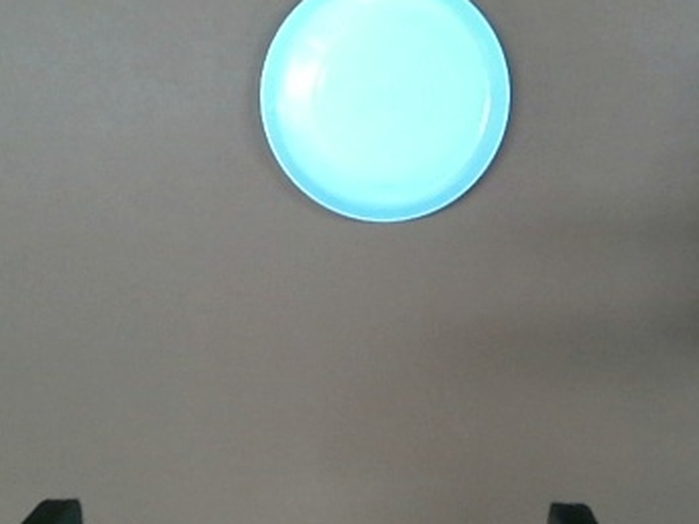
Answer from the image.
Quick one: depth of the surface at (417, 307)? I'd say 24.7 inches.
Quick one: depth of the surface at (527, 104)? I'd say 23.5 inches.
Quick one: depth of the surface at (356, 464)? I'd say 25.6 inches.
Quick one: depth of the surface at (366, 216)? I'd say 23.8 inches.
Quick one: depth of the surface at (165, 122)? I'd say 24.1 inches.
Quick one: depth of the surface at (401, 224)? I'd say 24.3 inches.
